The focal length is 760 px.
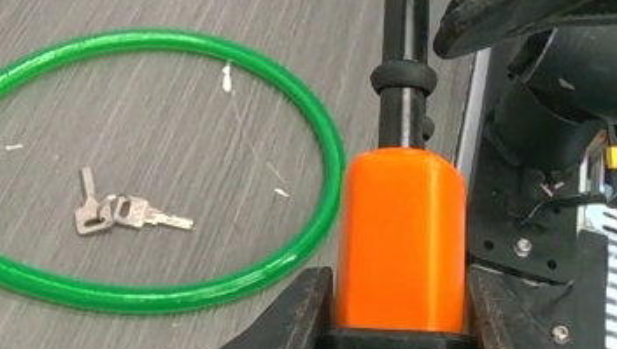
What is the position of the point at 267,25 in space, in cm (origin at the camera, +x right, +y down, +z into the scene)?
(-2.5, -9.9, 51.3)

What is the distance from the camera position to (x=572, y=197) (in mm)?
447

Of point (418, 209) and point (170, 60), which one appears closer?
point (418, 209)

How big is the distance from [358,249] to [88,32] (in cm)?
41.5

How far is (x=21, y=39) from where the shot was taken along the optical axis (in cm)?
47.1

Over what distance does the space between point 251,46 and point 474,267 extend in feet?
0.66

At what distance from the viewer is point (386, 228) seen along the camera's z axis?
0.340 ft

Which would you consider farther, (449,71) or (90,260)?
(449,71)

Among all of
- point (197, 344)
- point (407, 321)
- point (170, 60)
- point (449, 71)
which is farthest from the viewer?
point (449, 71)

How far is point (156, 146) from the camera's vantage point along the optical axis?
0.45 metres

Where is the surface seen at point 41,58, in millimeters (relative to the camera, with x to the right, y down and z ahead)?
(-149, -65, 452)

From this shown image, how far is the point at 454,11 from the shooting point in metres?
0.13

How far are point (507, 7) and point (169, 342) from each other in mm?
296

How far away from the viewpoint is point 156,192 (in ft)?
1.41

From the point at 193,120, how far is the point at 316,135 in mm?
73

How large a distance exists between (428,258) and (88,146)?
36.3 cm

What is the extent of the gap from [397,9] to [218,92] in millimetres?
362

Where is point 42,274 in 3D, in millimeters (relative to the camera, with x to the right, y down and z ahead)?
(-125, 48, 381)

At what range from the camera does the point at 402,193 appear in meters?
0.10

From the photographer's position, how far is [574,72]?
37.0 cm

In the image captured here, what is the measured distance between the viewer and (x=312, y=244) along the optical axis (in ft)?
1.38

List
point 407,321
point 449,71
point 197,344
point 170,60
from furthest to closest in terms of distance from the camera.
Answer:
point 449,71 > point 170,60 > point 197,344 > point 407,321
